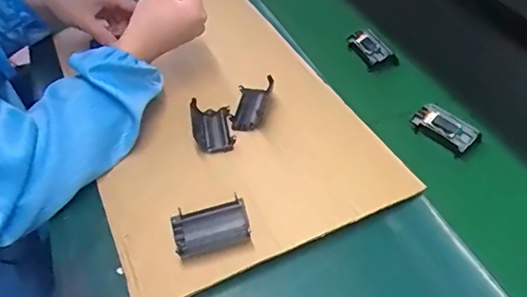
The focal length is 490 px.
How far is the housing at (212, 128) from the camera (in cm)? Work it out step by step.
Opposite edges: (192, 98), (232, 149)
Actual size ≈ 7.4 cm
Size in pixels = √((232 − 192)² + (149 − 98)²) = 65 px
Depth = focal length × actual size / size in pixels = 490 × 7.4 / 65 = 55.8 cm
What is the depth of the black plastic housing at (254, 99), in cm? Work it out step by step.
Opposite edges: (267, 75), (252, 130)
Actual size ≈ 6.8 cm
Size in pixels = √((267 − 252)² + (130 − 75)²) = 57 px
Depth = focal length × actual size / size in pixels = 490 × 6.8 / 57 = 58.5 cm
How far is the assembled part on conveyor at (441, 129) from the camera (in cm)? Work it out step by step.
Opposite edges: (414, 113), (473, 145)
Actual size ≈ 7.5 cm
Size in pixels = √((473 − 414)² + (145 − 113)²) = 67 px
Depth = focal length × actual size / size in pixels = 490 × 7.5 / 67 = 54.9 cm
